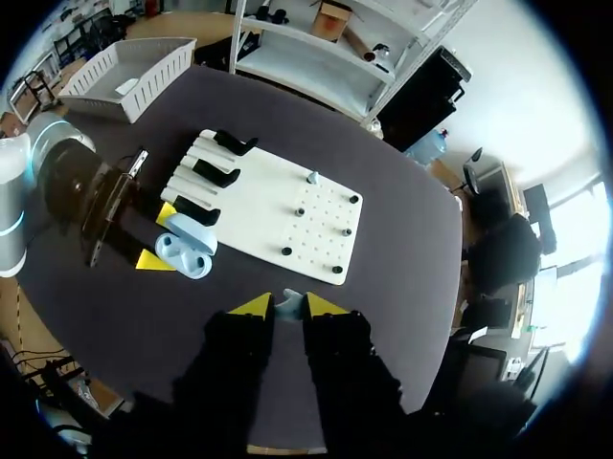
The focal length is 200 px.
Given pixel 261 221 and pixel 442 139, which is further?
pixel 442 139

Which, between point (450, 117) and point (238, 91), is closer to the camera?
point (238, 91)

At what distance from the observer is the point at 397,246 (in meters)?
0.346

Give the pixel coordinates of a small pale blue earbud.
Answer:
(289, 299)

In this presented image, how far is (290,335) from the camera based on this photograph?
0.254 m

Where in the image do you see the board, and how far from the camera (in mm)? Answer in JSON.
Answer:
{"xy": [278, 206], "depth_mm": 291}

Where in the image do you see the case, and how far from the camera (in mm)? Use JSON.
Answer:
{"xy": [186, 251], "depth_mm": 144}

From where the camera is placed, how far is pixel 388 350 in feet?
0.938

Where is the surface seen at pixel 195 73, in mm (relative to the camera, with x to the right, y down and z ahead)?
(-228, -347, 330)

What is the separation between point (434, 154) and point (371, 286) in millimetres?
1640

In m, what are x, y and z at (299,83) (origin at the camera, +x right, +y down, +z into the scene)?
(0.035, -1.036, 1.248)

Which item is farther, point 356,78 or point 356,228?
point 356,78

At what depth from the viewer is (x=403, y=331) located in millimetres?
304

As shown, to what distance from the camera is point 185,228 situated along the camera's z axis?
135mm

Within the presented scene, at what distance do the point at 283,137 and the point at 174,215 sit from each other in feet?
0.848

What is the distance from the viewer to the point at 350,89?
1402mm

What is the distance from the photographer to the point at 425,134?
1.264 metres

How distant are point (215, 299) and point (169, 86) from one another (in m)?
0.439

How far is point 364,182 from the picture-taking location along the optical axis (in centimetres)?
36.1

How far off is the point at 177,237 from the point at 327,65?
1949mm
